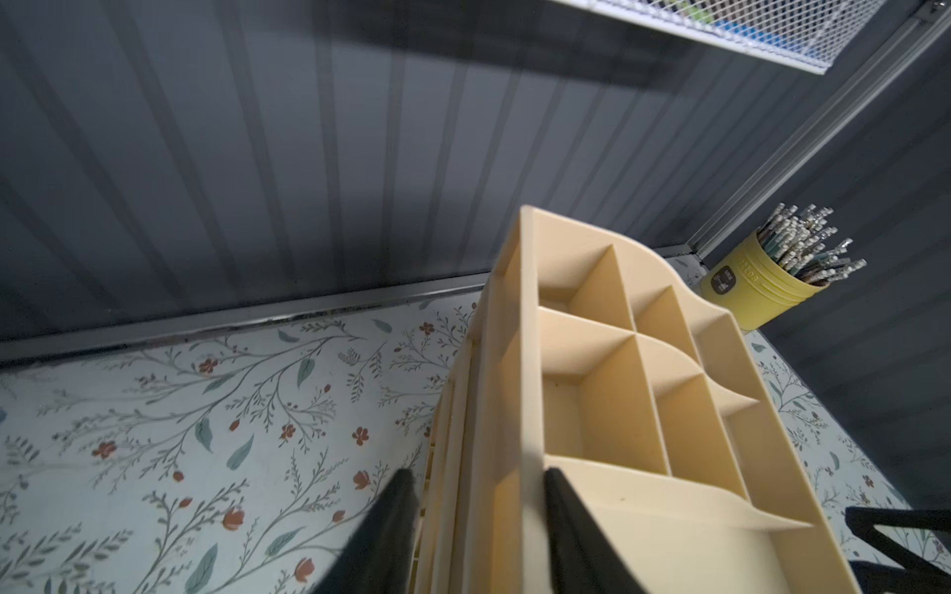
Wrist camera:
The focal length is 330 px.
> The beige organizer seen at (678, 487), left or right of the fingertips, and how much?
right by 8.0 centimeters
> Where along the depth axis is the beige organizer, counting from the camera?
13.2 centimeters
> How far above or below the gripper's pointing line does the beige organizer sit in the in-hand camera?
down by 3.5 centimeters
